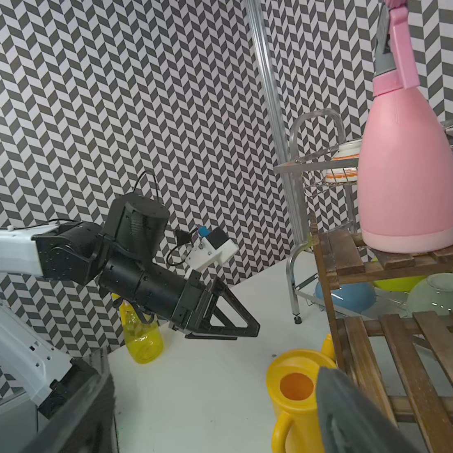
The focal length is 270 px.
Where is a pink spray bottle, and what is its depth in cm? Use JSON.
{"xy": [408, 171], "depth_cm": 23.1}
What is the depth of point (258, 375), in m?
0.510
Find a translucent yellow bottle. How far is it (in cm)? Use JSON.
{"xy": [143, 338], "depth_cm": 62.9}
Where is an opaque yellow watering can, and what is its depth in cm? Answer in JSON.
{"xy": [293, 392], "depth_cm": 34.8}
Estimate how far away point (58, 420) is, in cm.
6.9
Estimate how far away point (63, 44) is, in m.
0.643
